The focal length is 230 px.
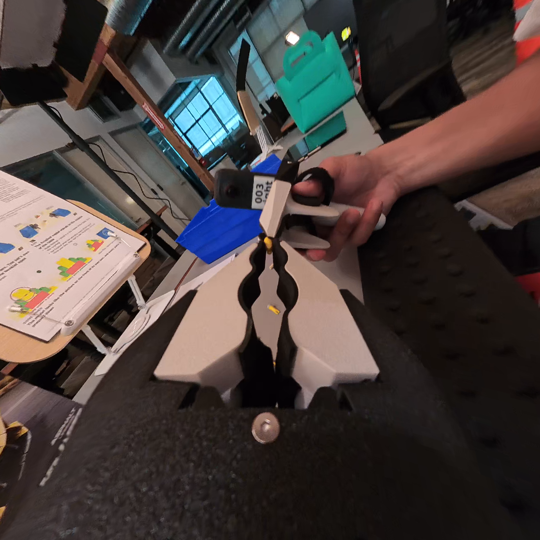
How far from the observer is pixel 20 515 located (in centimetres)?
27.6

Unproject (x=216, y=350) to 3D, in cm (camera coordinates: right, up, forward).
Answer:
(-1.7, -2.5, 7.1)

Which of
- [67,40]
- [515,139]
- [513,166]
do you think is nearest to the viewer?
[515,139]

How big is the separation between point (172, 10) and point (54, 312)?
6.326 meters

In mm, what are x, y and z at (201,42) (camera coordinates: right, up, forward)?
(-1502, 4968, 4950)

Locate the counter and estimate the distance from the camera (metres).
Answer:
(349, 264), 0.282 metres

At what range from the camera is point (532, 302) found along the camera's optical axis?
0.443 ft

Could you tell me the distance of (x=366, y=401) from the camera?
0.191ft

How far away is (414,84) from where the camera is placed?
71.6cm

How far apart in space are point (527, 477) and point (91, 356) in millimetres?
2192

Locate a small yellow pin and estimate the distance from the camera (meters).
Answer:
(267,244), 0.141 meters

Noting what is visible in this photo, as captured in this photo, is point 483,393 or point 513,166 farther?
point 513,166

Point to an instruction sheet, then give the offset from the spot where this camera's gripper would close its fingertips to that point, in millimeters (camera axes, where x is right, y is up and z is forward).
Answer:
(52, 263), offset (-435, -1, 301)

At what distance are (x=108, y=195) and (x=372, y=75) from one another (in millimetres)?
4644

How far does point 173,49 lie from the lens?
4.648 meters

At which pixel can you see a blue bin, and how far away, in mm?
(222, 231), 536 mm

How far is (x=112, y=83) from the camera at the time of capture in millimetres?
4565

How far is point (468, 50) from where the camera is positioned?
2.717 m

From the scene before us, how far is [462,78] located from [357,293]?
330.8cm

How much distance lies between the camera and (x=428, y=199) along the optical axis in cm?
24.9

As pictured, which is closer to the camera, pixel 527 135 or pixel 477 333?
pixel 477 333
